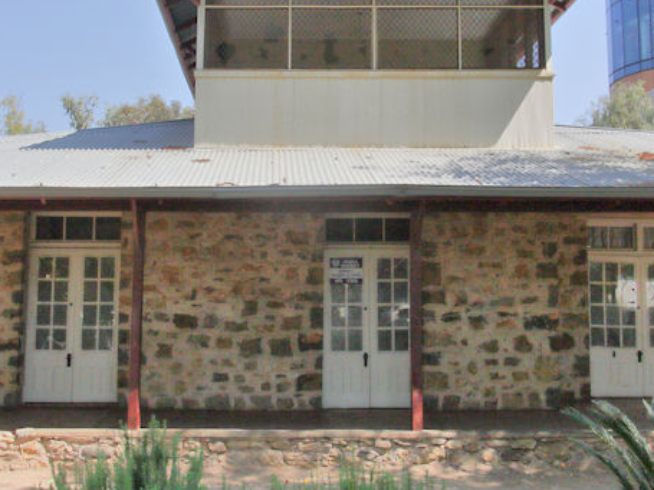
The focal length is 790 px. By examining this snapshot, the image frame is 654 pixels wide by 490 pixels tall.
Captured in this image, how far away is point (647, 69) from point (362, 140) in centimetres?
3768

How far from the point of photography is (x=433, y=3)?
10.2m

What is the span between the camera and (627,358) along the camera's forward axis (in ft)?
33.3

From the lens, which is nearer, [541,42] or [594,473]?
[594,473]

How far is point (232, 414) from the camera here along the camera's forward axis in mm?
9141

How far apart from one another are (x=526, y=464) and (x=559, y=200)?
103 inches

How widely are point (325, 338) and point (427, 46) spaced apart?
4043mm

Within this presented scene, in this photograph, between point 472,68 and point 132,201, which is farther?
point 472,68

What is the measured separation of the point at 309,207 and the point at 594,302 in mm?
4156

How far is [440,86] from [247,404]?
15.0 feet

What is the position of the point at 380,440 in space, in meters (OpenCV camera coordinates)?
(0.51, 1.87, 7.67)

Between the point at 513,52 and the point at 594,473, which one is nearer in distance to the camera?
the point at 594,473

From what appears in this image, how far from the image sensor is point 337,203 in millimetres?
8113

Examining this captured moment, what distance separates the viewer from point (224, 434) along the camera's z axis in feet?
25.2

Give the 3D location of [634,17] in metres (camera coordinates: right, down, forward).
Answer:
(17.09, -12.62, 43.06)

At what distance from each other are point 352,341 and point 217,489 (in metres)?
3.05

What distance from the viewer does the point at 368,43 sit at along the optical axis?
10324 millimetres

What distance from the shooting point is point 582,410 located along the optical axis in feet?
30.0

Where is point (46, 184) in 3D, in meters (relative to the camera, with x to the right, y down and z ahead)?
(-2.66, -0.58, 7.44)

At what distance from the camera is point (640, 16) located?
4281cm

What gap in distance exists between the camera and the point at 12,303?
31.4ft
